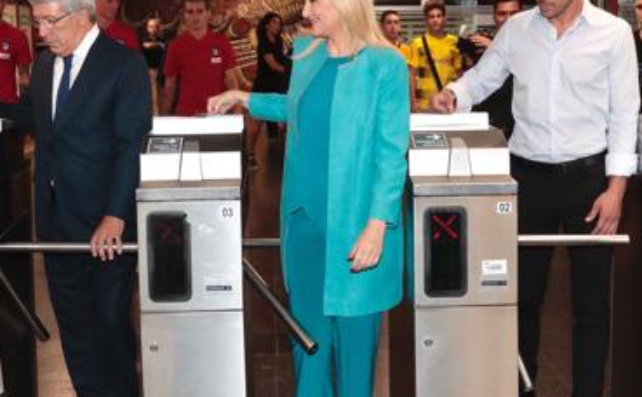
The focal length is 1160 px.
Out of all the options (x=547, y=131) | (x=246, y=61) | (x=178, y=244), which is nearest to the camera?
(x=178, y=244)

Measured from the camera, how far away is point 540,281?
3.34m

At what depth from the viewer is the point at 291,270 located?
9.52 ft

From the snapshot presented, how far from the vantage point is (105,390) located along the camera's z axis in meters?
3.19

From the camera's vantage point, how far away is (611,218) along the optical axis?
307 centimetres

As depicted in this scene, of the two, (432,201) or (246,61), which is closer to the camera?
(432,201)

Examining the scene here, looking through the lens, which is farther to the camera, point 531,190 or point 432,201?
point 531,190

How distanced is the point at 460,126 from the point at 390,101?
0.84ft

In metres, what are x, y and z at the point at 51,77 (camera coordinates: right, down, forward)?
(-0.74, -0.33, 3.13)

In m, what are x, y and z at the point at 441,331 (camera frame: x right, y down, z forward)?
(0.28, 0.31, 2.78)

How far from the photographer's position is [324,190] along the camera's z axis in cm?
282

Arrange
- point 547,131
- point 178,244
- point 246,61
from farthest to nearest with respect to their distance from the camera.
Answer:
point 246,61
point 547,131
point 178,244

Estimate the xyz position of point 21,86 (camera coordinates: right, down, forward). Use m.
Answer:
(-3.13, -1.17, 11.99)

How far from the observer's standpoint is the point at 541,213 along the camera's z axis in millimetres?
3245

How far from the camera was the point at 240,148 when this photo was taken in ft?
8.96

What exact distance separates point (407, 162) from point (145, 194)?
0.65 m

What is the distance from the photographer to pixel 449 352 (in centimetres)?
279

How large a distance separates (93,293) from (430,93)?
16.1 ft

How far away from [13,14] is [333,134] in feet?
40.7

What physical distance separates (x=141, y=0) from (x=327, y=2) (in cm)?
1736

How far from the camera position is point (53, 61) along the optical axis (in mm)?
3158

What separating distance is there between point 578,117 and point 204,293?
1.16 metres

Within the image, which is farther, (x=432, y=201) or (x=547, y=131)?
(x=547, y=131)
